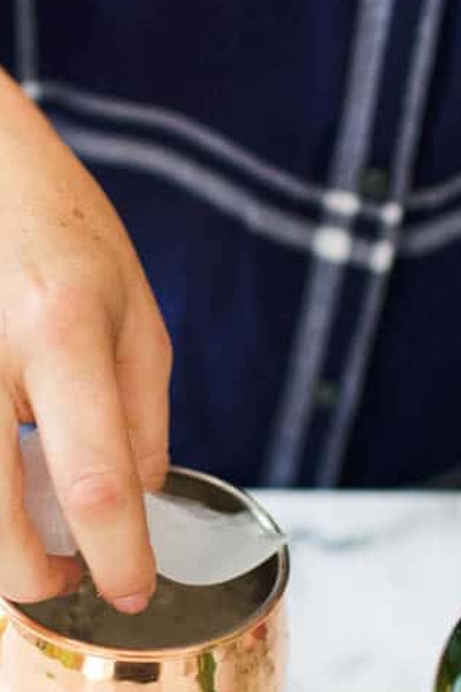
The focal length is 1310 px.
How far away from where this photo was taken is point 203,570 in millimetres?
495

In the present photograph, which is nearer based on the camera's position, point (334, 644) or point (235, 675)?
point (235, 675)

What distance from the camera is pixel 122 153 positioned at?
2.59 feet

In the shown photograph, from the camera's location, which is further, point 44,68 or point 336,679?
point 44,68

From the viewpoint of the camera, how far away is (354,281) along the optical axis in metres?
0.80

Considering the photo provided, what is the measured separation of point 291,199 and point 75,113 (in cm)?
14

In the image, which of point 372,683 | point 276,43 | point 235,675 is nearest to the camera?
point 235,675

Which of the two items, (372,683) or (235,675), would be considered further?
(372,683)

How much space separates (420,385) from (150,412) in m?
0.42

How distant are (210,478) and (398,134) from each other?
0.31 meters

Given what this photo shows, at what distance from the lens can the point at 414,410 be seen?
0.88 meters

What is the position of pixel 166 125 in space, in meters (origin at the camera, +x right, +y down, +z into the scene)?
(-0.04, -0.13, 0.78)

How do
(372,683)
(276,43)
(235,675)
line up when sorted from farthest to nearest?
(276,43), (372,683), (235,675)

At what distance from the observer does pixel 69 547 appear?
1.61 ft

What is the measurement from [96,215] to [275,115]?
311 millimetres

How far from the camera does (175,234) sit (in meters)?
0.81

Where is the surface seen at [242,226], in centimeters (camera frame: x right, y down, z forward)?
(1, -7, 80)

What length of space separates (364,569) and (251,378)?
20 centimetres

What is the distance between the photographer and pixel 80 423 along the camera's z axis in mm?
421

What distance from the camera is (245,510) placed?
1.70 feet

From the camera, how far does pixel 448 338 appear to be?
2.82 ft

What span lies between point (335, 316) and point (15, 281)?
1.28 ft

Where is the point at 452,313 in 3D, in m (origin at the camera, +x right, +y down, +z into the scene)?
(0.14, -0.02, 0.85)
